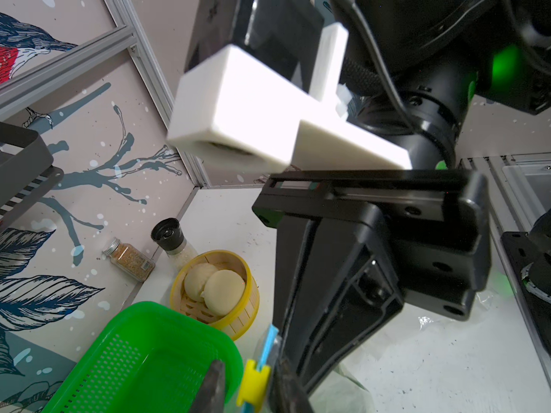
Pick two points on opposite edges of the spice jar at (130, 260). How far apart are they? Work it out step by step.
Real span ≈ 11.2 cm
Edge pixels: (109, 245), (149, 274)
Span in the image = √((149 - 109)² + (274 - 245)²) = 49 px
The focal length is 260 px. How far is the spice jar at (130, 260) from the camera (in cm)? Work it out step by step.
Depth = focal length · real span / span in the image = 260 · 11.2 / 49 = 59.4 cm
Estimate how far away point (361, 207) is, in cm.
10.3
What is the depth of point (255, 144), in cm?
6.6
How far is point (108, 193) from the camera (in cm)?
62.0
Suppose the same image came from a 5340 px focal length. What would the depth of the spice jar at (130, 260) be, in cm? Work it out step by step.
Depth = focal length · real span / span in the image = 5340 · 11.2 / 49 = 1220.6 cm
